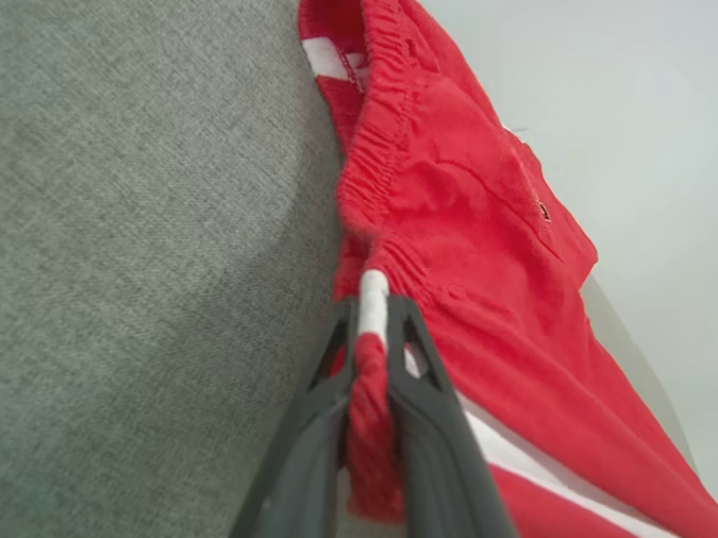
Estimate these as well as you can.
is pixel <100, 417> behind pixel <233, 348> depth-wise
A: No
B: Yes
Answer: A: No
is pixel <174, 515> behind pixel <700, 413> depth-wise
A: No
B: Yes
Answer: A: No
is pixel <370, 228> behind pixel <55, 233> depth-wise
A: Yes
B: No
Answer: A: Yes
